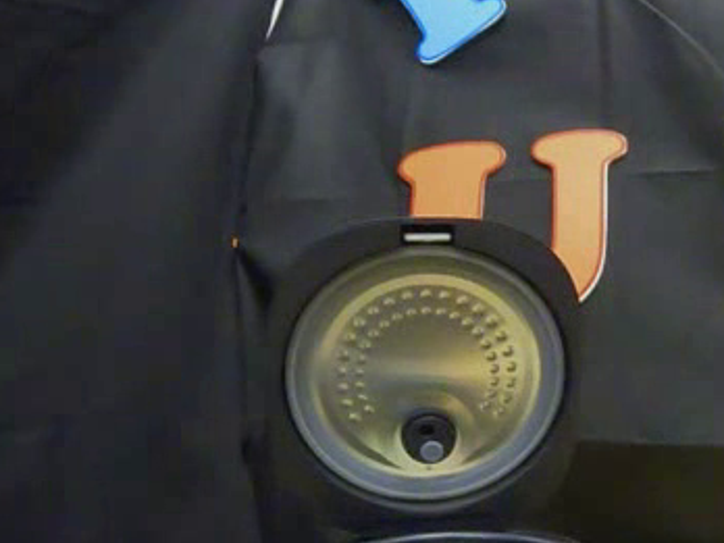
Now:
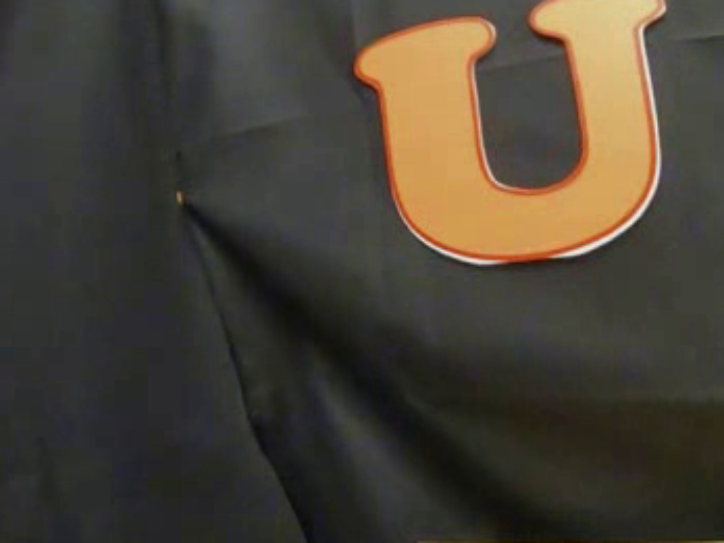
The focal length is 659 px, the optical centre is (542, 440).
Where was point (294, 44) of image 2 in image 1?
[355, 140]
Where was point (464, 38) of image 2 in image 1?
[483, 157]
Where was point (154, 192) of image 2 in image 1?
[214, 234]
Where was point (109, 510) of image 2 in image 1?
[97, 478]
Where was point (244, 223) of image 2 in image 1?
[280, 272]
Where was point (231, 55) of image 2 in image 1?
[303, 141]
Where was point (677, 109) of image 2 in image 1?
[621, 224]
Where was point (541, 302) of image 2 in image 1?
hidden
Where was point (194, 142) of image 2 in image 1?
[256, 203]
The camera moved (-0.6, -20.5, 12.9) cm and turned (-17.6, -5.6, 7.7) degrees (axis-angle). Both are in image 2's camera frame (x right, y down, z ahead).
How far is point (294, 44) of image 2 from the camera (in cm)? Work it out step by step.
Same point in image 1: (355, 140)
Lens distortion: too large to triangulate
Depth by eye ~ 58.8 cm
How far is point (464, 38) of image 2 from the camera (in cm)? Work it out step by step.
Same point in image 1: (483, 157)
Lens distortion: too large to triangulate
Depth by eye ~ 53.9 cm
